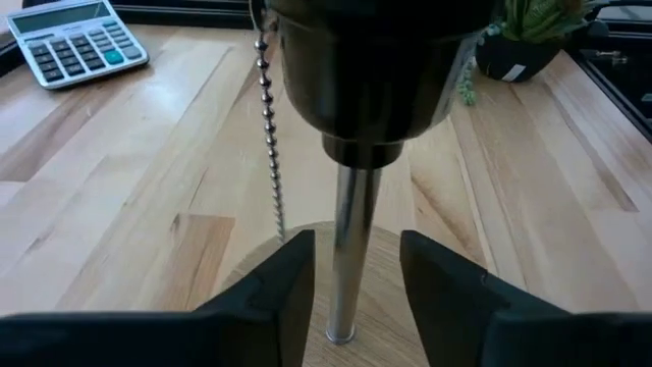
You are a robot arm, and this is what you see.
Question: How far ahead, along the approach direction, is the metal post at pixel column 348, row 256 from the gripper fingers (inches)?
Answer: The metal post at pixel column 348, row 256: 0.2 inches.

